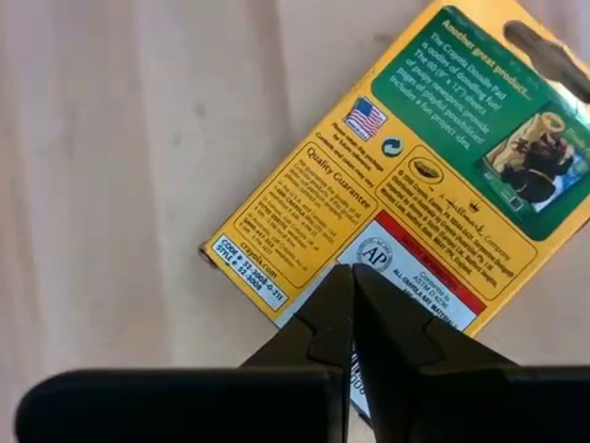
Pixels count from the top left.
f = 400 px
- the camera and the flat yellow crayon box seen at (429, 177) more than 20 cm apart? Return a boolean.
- false
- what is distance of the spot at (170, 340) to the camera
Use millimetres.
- Looks like 121 mm.
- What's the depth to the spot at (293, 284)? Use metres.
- The depth is 0.108 m.
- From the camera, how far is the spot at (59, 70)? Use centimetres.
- Roughly 12.8 cm from the viewpoint.
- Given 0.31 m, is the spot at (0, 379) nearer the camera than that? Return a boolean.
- true
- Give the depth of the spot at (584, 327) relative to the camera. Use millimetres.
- Looks like 104 mm.
